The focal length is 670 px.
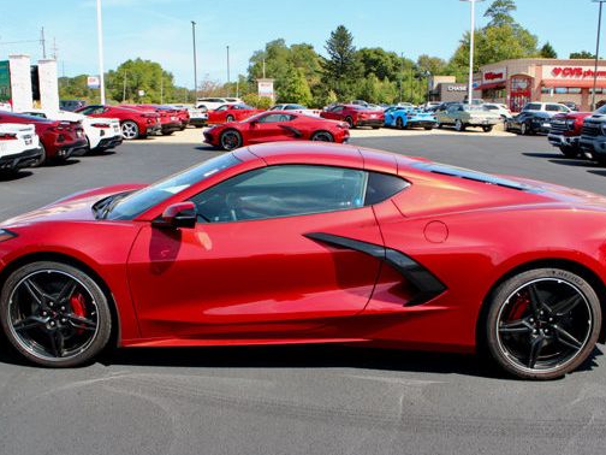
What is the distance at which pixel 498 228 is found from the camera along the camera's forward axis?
3.96 m

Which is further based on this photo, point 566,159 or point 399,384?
point 566,159

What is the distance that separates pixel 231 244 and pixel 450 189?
1.40 metres

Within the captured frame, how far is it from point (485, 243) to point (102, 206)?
2570 mm

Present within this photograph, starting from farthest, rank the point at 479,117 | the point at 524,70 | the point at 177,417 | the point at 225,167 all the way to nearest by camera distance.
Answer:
the point at 524,70
the point at 479,117
the point at 225,167
the point at 177,417

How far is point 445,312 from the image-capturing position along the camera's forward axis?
3962mm

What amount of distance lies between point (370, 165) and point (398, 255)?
2.09ft

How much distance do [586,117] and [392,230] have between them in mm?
18491

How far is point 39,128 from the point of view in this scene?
636 inches

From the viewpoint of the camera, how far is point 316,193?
4138mm

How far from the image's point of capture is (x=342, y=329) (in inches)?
157

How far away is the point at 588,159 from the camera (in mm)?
20878

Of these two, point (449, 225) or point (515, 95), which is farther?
point (515, 95)

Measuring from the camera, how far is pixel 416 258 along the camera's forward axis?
155 inches

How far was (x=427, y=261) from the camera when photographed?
392 centimetres

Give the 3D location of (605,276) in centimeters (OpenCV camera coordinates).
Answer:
(180, 29, 396)

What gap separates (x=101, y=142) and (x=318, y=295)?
16.7 meters

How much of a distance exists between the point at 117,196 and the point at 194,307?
54.0 inches

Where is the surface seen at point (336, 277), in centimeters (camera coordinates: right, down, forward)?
(20, 29, 394)

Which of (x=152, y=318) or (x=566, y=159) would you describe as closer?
(x=152, y=318)

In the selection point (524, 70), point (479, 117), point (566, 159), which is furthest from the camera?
point (524, 70)

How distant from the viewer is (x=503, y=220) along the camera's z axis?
3996mm

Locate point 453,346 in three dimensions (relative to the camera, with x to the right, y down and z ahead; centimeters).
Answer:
(91, 72, 403)
